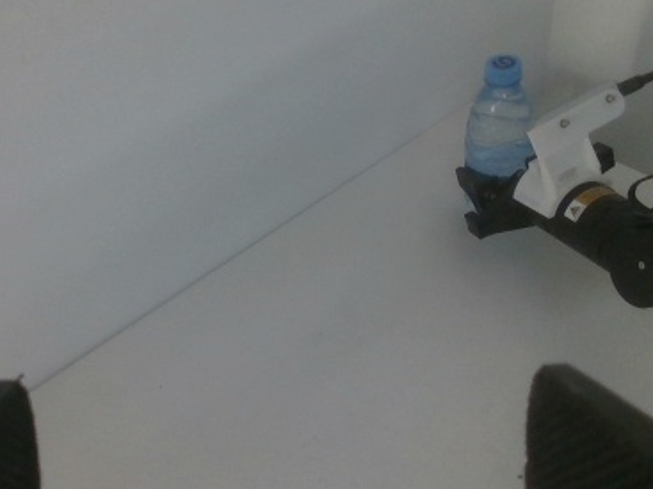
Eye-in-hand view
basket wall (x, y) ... Not in this picture.
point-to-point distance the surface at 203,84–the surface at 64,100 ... 12.9 centimeters.
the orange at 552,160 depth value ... No orange in this image.
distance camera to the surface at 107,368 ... 71.9 centimeters.
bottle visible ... Yep.
